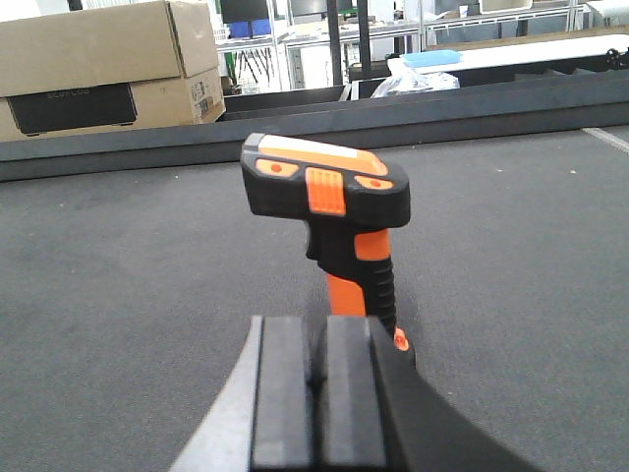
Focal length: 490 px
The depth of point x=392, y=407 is 0.082 m.
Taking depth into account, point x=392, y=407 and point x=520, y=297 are 0.390 m apart.
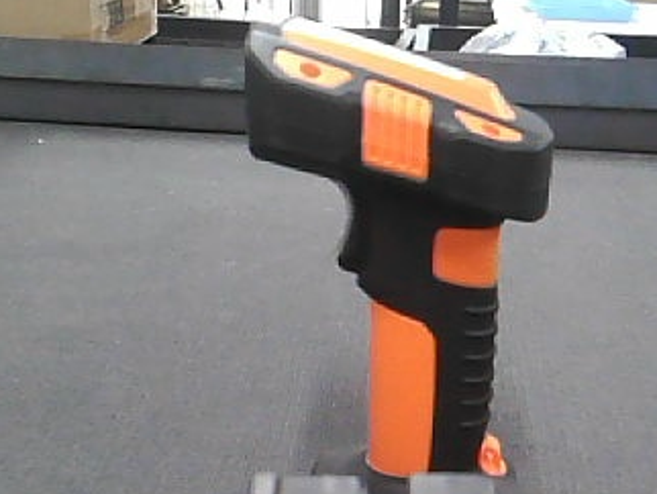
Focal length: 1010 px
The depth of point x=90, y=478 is 0.416 m.
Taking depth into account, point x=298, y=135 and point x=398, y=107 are 0.031 m apart.
